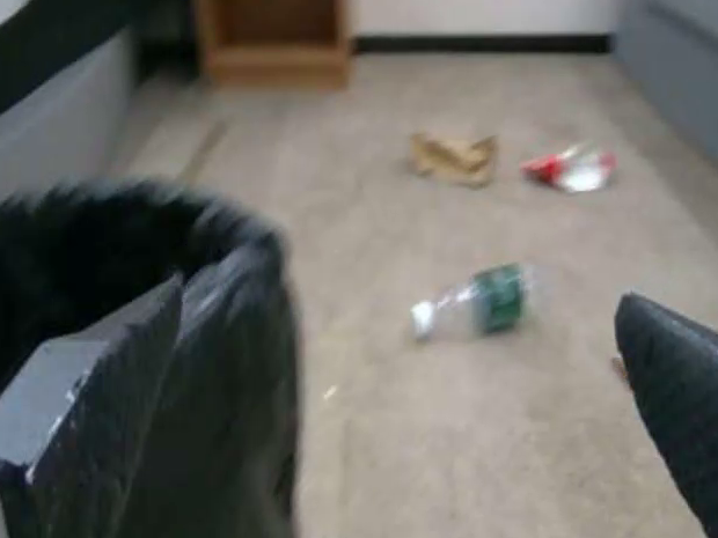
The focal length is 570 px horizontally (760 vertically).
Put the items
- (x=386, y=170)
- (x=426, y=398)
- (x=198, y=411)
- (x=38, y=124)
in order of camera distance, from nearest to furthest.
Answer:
(x=198, y=411), (x=426, y=398), (x=38, y=124), (x=386, y=170)

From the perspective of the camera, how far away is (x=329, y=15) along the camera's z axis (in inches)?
67.26

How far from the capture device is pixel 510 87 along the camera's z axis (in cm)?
159.8

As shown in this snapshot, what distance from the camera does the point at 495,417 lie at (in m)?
0.67

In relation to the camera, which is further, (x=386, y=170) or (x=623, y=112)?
(x=623, y=112)

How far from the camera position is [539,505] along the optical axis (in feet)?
1.87

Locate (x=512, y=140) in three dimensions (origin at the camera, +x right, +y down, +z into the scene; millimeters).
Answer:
(351, -219, 1307)

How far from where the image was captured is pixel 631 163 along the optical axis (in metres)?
1.21

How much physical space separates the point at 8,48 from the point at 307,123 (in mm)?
687

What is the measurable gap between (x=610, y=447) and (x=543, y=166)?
0.58 m

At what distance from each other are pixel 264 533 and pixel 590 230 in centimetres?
81.3

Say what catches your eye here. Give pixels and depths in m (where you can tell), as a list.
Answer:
- trash bin (7, 322): 0.423 m
- clear bottle (477, 302)

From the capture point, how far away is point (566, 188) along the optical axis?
111.5 cm

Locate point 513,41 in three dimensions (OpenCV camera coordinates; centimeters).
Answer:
(50.0, -55.1, 185.9)

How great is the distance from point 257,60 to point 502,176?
2.551 feet

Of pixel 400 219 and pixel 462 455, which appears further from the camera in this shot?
pixel 400 219

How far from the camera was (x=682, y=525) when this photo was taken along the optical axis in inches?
21.71

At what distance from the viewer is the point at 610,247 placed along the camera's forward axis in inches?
37.42
